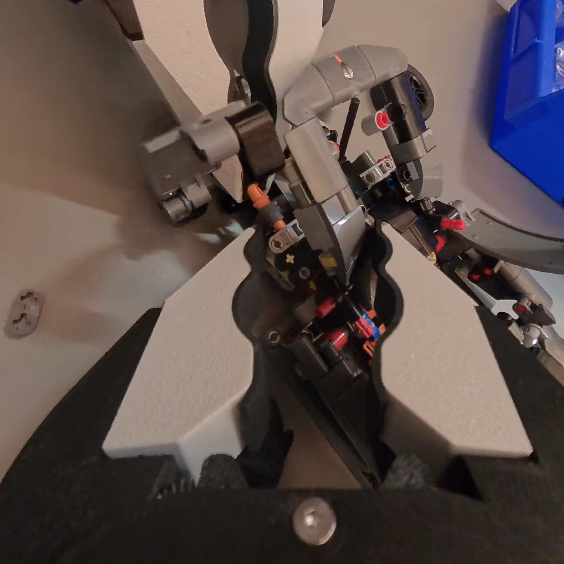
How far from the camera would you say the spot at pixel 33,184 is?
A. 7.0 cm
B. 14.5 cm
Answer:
B
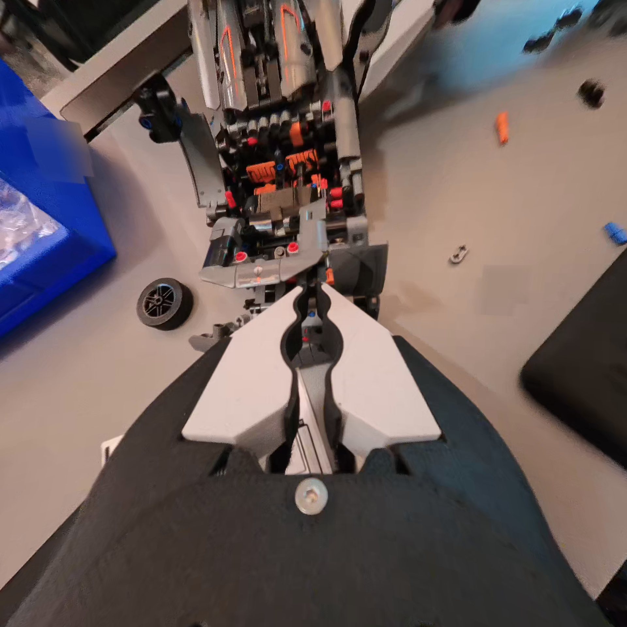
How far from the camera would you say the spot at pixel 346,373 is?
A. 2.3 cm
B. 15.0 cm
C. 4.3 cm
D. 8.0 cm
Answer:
D
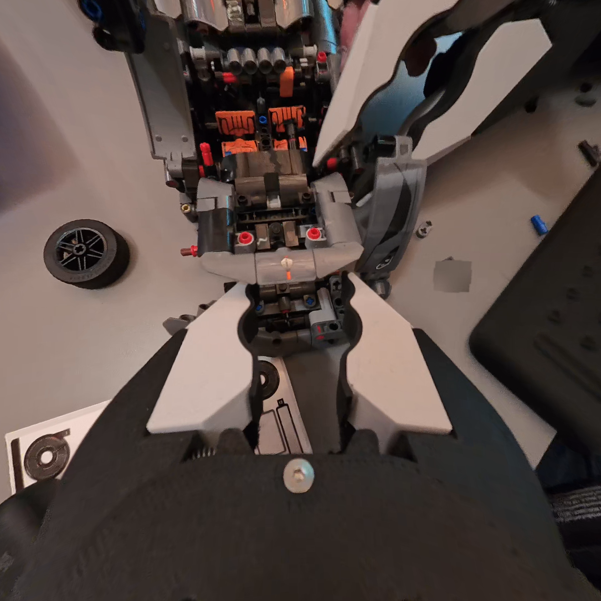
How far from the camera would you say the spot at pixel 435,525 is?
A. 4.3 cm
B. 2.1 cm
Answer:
A
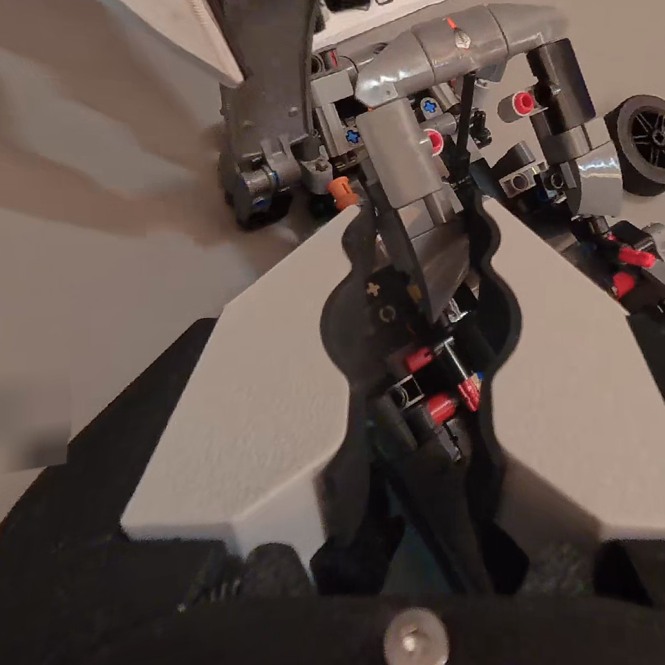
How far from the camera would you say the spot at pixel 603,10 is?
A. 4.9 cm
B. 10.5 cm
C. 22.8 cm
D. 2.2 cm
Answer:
C
